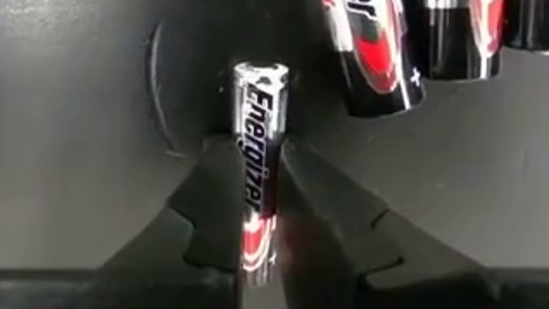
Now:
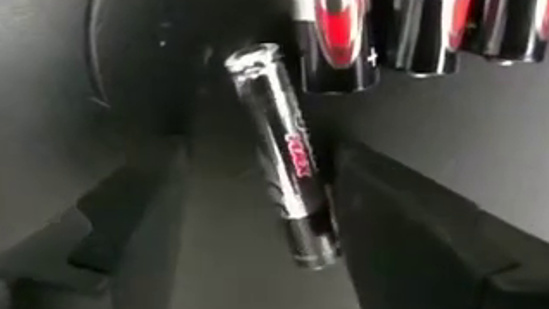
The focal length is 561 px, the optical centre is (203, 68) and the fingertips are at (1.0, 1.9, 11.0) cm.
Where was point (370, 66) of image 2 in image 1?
[414, 86]
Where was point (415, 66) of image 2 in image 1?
[457, 74]
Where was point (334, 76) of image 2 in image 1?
[380, 101]
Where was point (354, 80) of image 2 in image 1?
[401, 100]
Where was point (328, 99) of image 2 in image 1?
[381, 122]
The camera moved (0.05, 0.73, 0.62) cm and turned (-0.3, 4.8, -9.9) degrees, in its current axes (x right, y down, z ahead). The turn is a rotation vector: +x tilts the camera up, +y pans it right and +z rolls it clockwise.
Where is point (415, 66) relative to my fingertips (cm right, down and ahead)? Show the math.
In image 1: (457, 74)
Lens distortion: small
Corrected for the turn = (457, 74) rotated by (0.3, -4.8, 9.9) degrees = (398, 109)
Parallax in y = 109 − 66 = 43 px
Pixels from centre = 109 − 68 = 41 px
Depth = (focal length × move down − pixels from centre × move ahead) ÷ parallax = (561 × 0.73 − 41 × 0.62) ÷ 43 = (409.53 − 25.42) ÷ 43 = 384.11 ÷ 43 = 8.9 cm
Right of the camera = (x − centre x) × depth ÷ focal length = (415 − 203) × 8.9 ÷ 561 = 3.4 cm
Down from the camera = (y − centre y) × depth ÷ focal length = (66 − 68) × 8.9 ÷ 561 = 0.0 cm
From the fingertips = (right, down, depth) − fingertips = (3.4, 0.0, 8.9) − (1.0, 1.9, 11.0) = (2.4, -1.9, -2.1) cm
Between the fingers? no
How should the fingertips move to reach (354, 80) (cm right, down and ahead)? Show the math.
In image 1: (401, 100)
Lens distortion: small
Corrected for the turn = (401, 100) rotated by (0.3, -4.8, 9.9) degrees = (342, 125)
Parallax in y = 125 − 80 = 45 px
Pixels from centre = 125 − 68 = 57 px
Depth = (focal length × move down − pixels from centre × move ahead) ÷ parallax = (561 × 0.73 − 57 × 0.62) ÷ 45 = (409.53 − 35.34) ÷ 45 = 374.19 ÷ 45 = 8.3 cm
Right of the camera = (x − centre x) × depth ÷ focal length = (354 − 203) × 8.3 ÷ 561 = 2.2 cm
Down from the camera = (y − centre y) × depth ÷ focal length = (80 − 68) × 8.3 ÷ 561 = 0.2 cm
From the fingertips = (right, down, depth) − fingertips = (2.2, 0.2, 8.3) − (1.0, 1.9, 11.0) = (1.2, -1.7, -2.7) cm
Between the fingers? no
